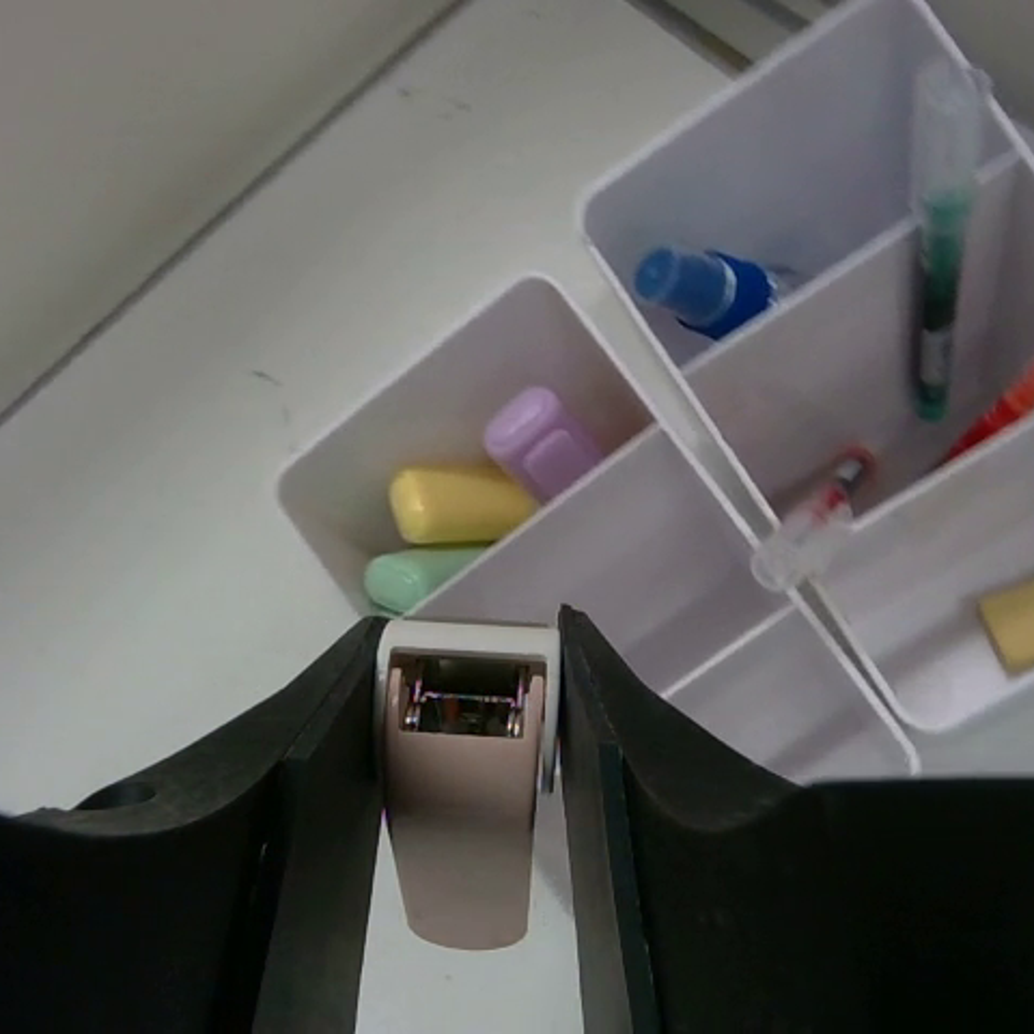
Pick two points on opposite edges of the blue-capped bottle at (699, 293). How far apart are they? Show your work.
Physical size ≈ 2.0 cm
Edge pixels: (685, 326), (717, 253)
Apparent size = √((717 − 685)² + (326 − 253)²) = 80 px
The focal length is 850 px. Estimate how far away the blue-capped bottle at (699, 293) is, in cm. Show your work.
Depth = focal length × physical size ÷ apparent size = 850 × 2.0 ÷ 80 = 21.2 cm
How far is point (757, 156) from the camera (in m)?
0.223
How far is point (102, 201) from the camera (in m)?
0.479
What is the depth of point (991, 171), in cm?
19.6
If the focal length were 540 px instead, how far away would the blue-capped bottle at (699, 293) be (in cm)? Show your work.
Depth = focal length × physical size ÷ apparent size = 540 × 2.0 ÷ 80 = 13.5 cm
